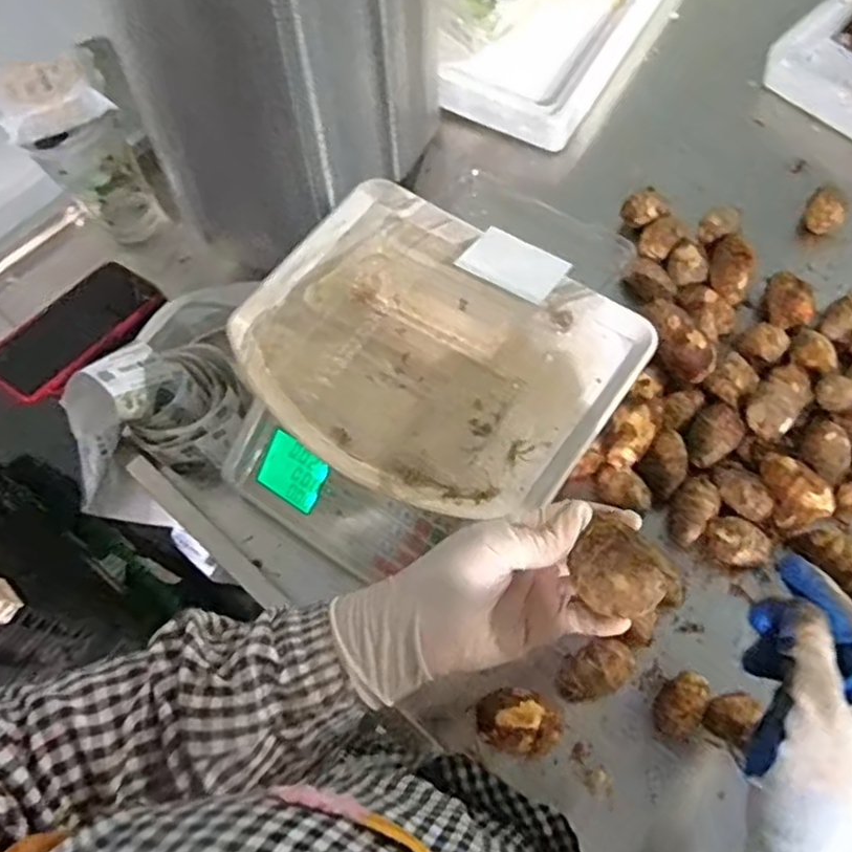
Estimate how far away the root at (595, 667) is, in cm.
56.6
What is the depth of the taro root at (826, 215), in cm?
74.8
